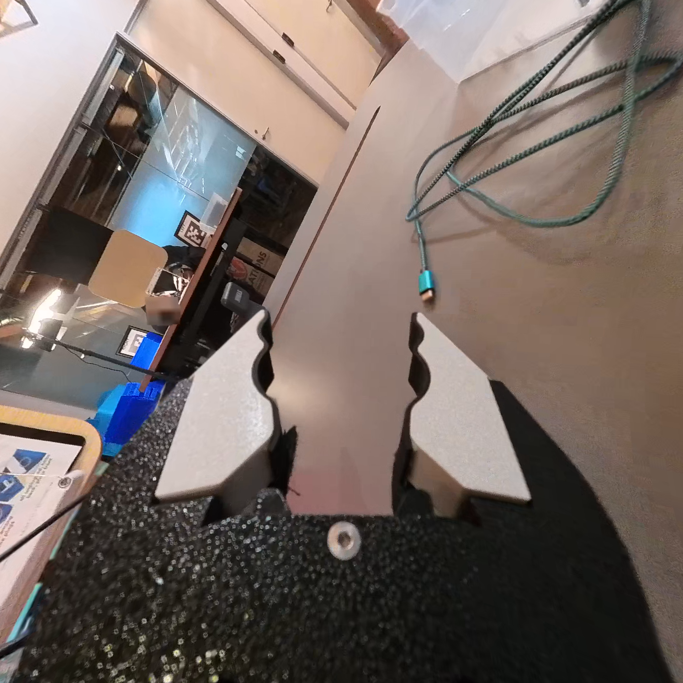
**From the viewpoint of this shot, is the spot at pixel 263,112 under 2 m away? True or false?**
false

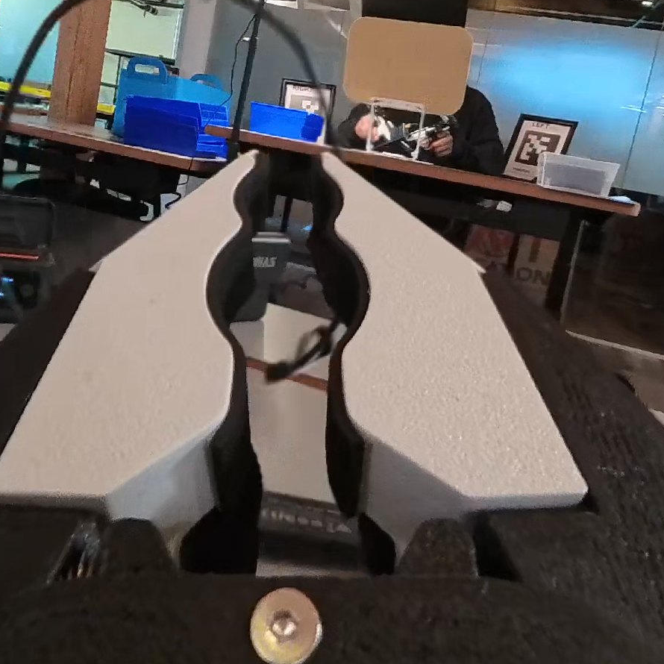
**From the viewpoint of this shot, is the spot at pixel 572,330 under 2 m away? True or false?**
false

